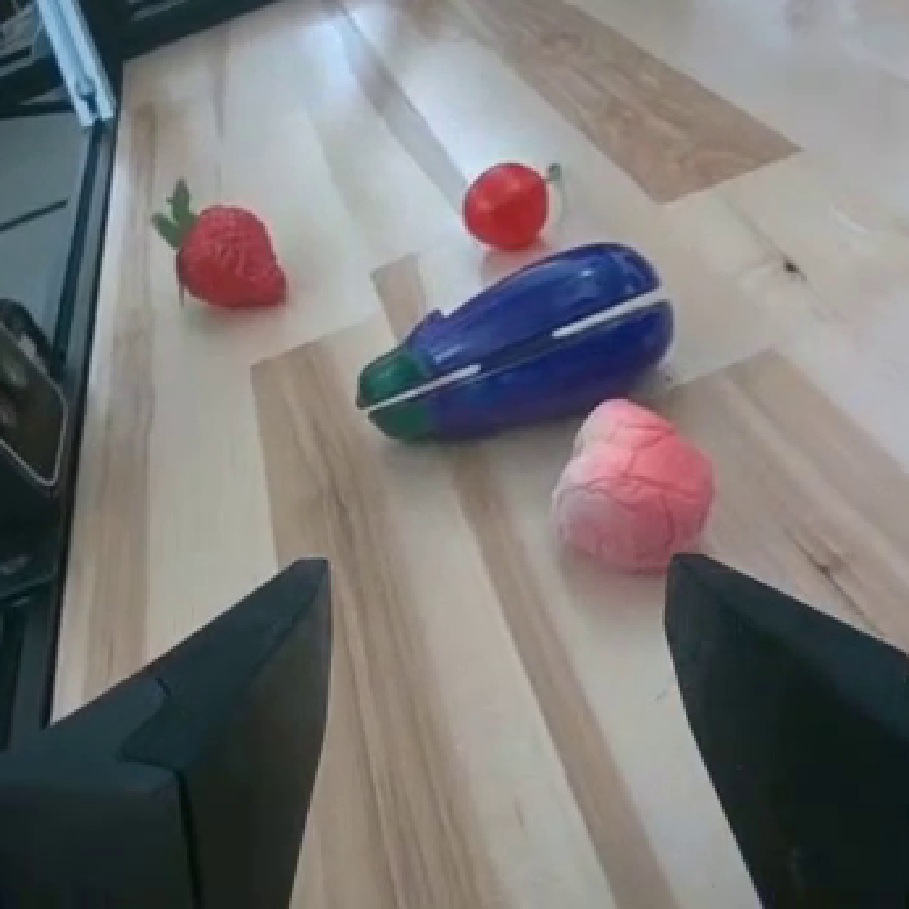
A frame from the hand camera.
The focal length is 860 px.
<question>Suppose the lens is sharp at the distance of the strawberry at x=227, y=261. Is the pink fruit at x=637, y=484 blurry from being in front of the focus or behind the focus?</question>
<answer>in front of the focus</answer>
<question>Would the pink fruit at x=637, y=484 mostly fit inside a crop of the image's right half?</question>
<answer>yes</answer>
<question>Between the pink fruit at x=637, y=484 and the strawberry at x=227, y=261, which has the smaller pixel column number, counting from the image's left edge: the strawberry at x=227, y=261 or the pink fruit at x=637, y=484?</question>
<answer>the strawberry</answer>
<question>With two side-by-side cameras at this spot, which would have the smaller pixel offset between views: the pink fruit at x=637, y=484 or the strawberry at x=227, y=261?</question>
<answer>the strawberry</answer>
